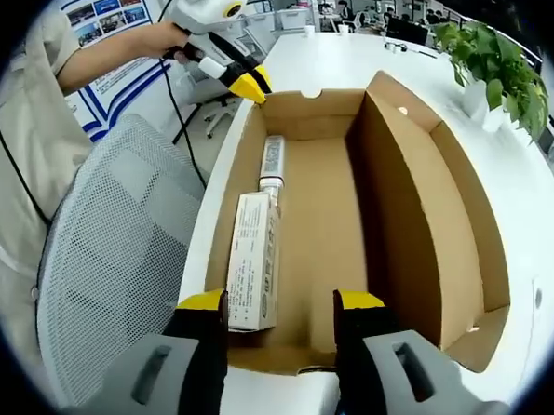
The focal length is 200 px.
Range to the spot at pixel [181, 73] (mm)? Digits only.
1386
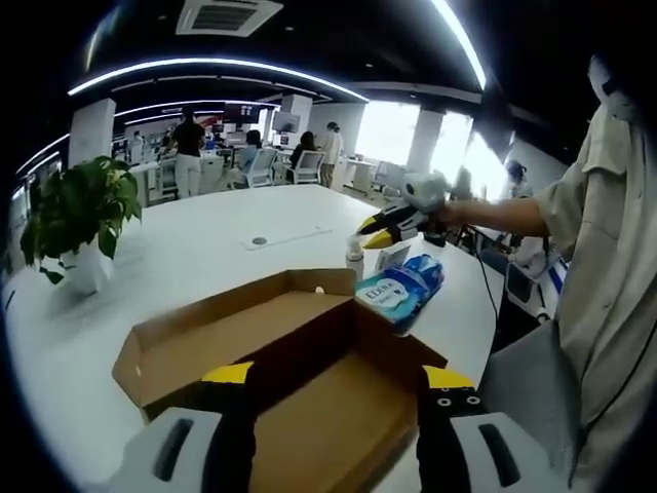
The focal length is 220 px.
Range to the spot at pixel [438, 374] (mm)? Digits only.
92
